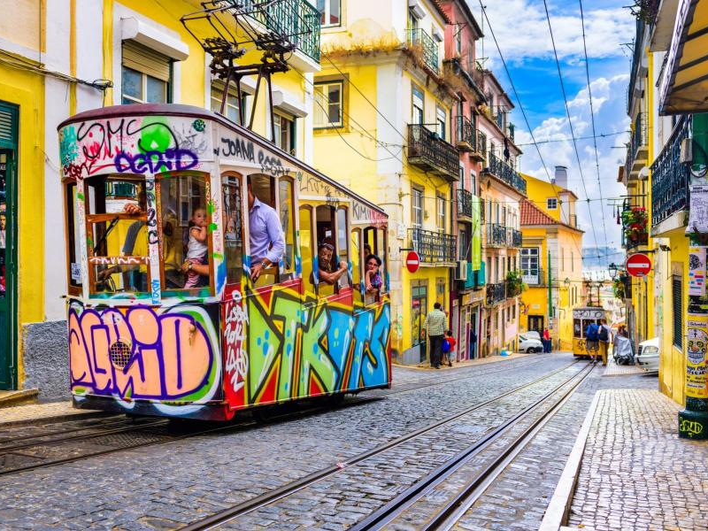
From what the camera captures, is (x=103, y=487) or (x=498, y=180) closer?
(x=103, y=487)

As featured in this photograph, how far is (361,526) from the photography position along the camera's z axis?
5.09 m

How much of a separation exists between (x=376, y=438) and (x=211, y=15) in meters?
9.22

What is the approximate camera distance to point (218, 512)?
5.18 meters

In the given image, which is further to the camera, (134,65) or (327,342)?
(134,65)

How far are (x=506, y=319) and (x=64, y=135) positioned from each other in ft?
138

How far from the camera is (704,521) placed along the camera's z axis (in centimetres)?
572

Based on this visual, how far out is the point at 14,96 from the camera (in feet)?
32.4

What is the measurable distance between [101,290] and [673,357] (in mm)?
11162

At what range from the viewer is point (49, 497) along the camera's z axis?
204 inches

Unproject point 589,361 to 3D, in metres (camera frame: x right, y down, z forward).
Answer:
(11.09, 4.52, 36.07)

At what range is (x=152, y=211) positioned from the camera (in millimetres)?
7528

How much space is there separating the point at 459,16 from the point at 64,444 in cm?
3153

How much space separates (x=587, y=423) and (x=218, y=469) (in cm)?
622

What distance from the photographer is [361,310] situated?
38.4 feet

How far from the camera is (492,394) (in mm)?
14721

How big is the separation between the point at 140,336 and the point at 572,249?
6032 centimetres

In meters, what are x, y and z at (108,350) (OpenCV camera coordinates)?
(-2.53, 0.88, 7.76)

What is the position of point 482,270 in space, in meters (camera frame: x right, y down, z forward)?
(6.60, 0.25, 39.16)

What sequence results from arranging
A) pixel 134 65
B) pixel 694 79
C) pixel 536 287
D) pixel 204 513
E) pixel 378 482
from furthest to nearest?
pixel 536 287
pixel 134 65
pixel 694 79
pixel 378 482
pixel 204 513

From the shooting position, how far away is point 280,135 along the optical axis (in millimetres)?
18111

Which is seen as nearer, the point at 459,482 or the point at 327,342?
the point at 459,482

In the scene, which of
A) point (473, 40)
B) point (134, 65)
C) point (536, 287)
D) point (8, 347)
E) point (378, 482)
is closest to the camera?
point (378, 482)
